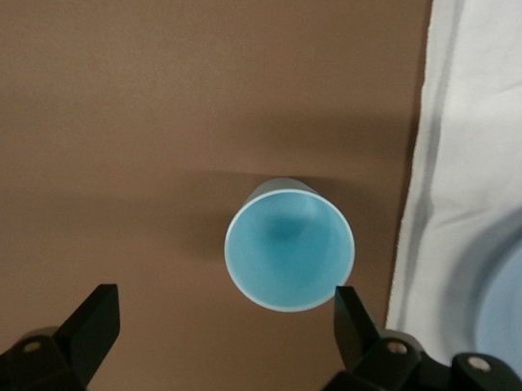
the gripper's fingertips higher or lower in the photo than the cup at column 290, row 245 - Lower.
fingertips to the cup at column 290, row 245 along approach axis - 5.2 inches.
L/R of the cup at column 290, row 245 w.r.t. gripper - Right.
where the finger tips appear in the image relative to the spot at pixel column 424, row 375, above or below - Above.
